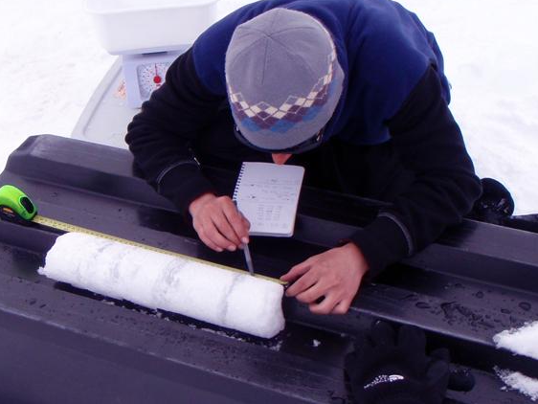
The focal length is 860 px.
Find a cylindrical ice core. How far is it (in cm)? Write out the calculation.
Pixel: (167, 282)
Endpoints: (48, 252), (281, 313)
Size in the image = sqrt((281 - 48)**2 + (313 - 252)**2) = 241 px
Real size ~ 41.1 cm
Depth = focal length * real size / size in the image = 860 * 41.1 / 241 = 146.7 cm
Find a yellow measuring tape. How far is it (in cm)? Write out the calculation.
Pixel: (141, 245)
Endpoints: (33, 218), (284, 283)
Size in the image = sqrt((284 - 33)**2 + (283 - 218)**2) = 259 px
Real size ~ 49.3 cm
Depth = focal length * real size / size in the image = 860 * 49.3 / 259 = 163.7 cm
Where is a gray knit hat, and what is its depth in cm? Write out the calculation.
Pixel: (281, 78)
Endpoints: (278, 149), (285, 10)
Size in the image = sqrt((285 - 278)**2 + (149 - 10)**2) = 139 px
Real size ~ 21.9 cm
Depth = focal length * real size / size in the image = 860 * 21.9 / 139 = 135.5 cm
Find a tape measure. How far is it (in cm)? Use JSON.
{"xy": [31, 216], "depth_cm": 162.5}
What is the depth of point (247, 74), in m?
1.329
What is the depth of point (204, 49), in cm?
158.7
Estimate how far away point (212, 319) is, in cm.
143.0
